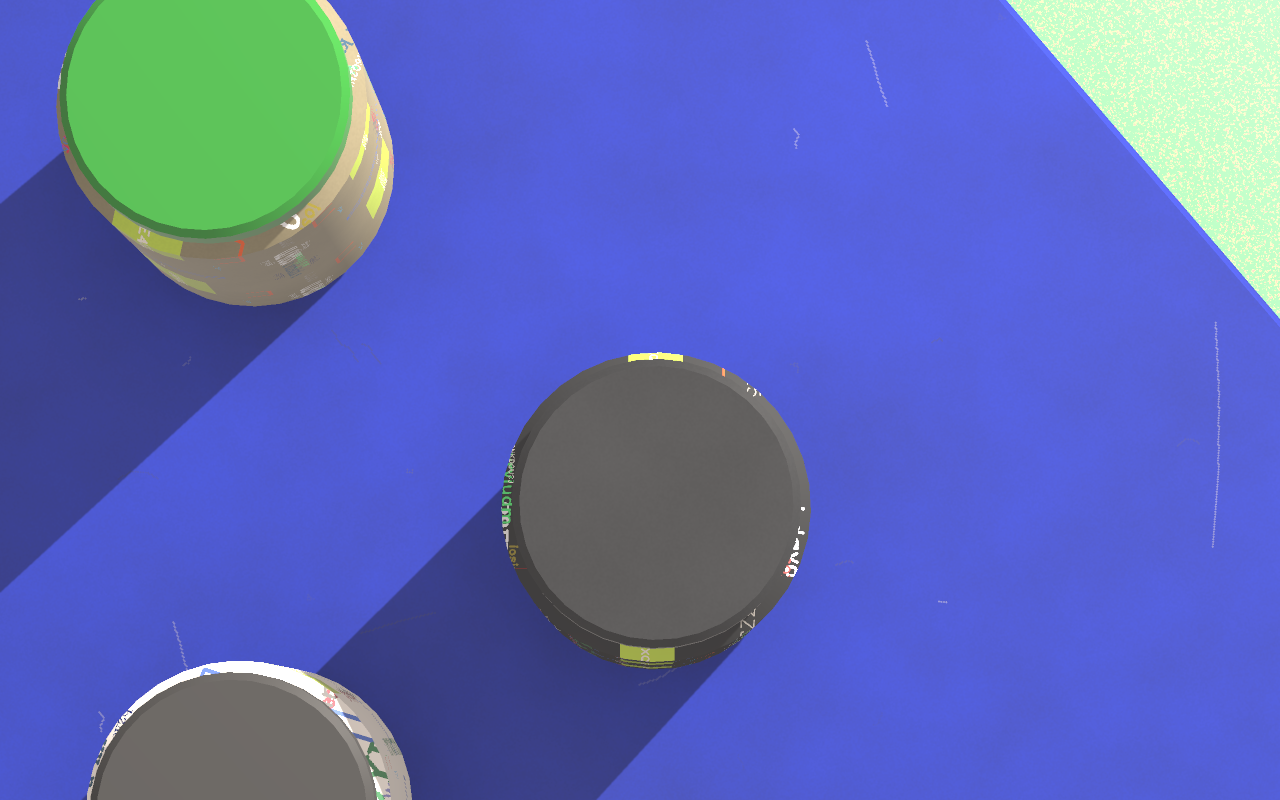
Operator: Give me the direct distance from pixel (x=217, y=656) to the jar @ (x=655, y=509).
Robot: ~19.8cm
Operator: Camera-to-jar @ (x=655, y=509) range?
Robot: ~109.9cm
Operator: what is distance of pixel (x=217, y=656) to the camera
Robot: ~124.7cm
